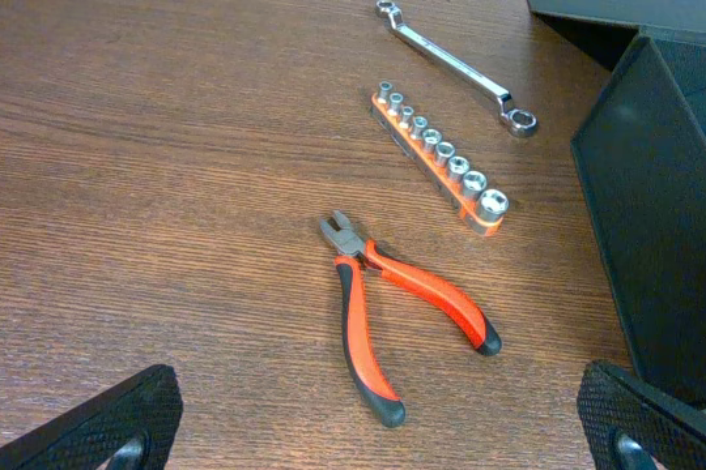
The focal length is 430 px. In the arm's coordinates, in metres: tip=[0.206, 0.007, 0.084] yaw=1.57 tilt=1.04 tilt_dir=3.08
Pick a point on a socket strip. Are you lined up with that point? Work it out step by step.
Socket strip: at (441, 170)
Where the gripper would land if it went straight down: (354, 444)
Gap right in the picture ≈ 0.044 m
Gap up in the picture ≈ 0.145 m
Picture right, in the arm's axes = (cos(yaw), sin(yaw)) = (cos(1.57), sin(1.57)) = (0.001, 1.000)
Picture up, in the arm's axes = (-sin(yaw), cos(yaw)) = (-1.000, 0.001)
Move = gap right × picture right + gap up × picture up = 0.044 × (0.001, 1.000) + 0.145 × (-1.000, 0.001) = (-0.145, 0.044) m
Target = tip + move = (0.206, 0.007) + (-0.145, 0.044) = (0.061, 0.051) m
Distance to move = √((-0.145)² + 0.044²) = 0.152 m
Lined up (within 0.02 m)? 0.152 ≥ 0.02, so no
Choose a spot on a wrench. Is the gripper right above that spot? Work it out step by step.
Wrench: at (453, 65)
Where the gripper would land if it went straight down: (354, 444)
Gap right in the picture ≈ 0.060 m
Gap up in the picture ≈ 0.250 m
Picture right, in the arm's axes = (cos(yaw), sin(yaw)) = (cos(1.57), sin(1.57)) = (0.001, 1.000)
Picture up, in the arm's axes = (-sin(yaw), cos(yaw)) = (-1.000, 0.001)
Move = gap right × picture right + gap up × picture up = 0.060 × (0.001, 1.000) + 0.250 × (-1.000, 0.001) = (-0.250, 0.060) m
Target = tip + move = (0.206, 0.007) + (-0.250, 0.060) = (-0.044, 0.067) m
Distance to move = √((-0.250)² + 0.060²) = 0.257 m
Lined up (within 0.02 m)? 0.257 ≥ 0.02, so no
